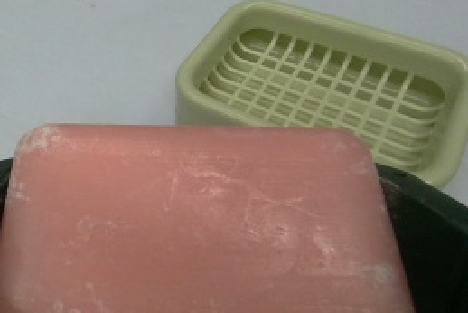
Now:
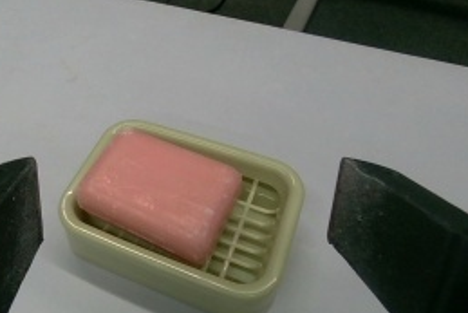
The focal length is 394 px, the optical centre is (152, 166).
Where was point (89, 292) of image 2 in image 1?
hidden
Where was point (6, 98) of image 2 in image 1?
out of view
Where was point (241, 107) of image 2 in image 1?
[381, 10]
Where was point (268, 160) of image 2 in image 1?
[434, 47]
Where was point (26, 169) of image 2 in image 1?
on the gripper
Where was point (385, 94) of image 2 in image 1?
out of view
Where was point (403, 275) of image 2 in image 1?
on the gripper
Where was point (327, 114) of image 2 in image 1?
out of view
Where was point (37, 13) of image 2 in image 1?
out of view
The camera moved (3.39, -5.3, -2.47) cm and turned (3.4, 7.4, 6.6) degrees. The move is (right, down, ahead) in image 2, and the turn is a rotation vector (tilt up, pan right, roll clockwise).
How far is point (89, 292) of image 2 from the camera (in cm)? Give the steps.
Same point in image 1: hidden, so can't triangulate
Depth by eye ≈ 21.7 cm
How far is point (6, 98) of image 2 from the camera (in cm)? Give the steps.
Same point in image 1: out of view, so can't triangulate
Depth by eye ≈ 31.4 cm
